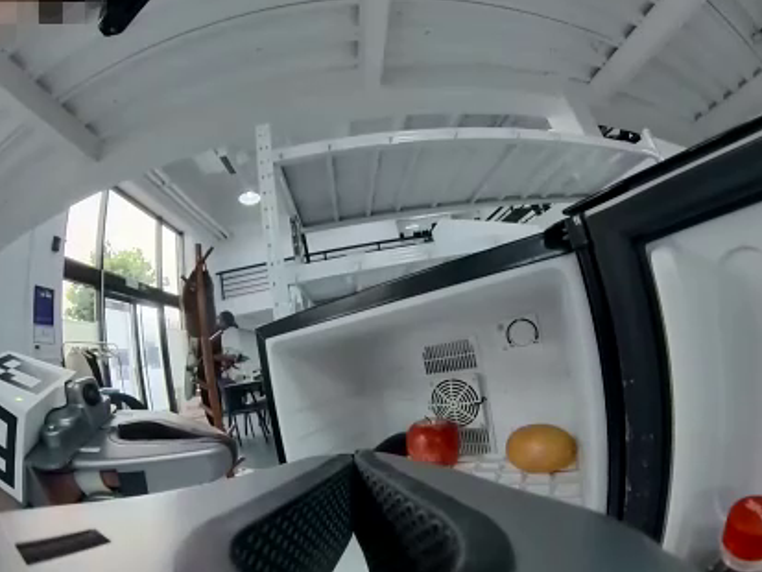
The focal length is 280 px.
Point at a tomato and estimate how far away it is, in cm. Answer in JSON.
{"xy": [430, 441], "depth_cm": 37.0}
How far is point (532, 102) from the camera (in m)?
1.451
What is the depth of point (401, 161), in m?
0.964
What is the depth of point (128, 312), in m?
4.005
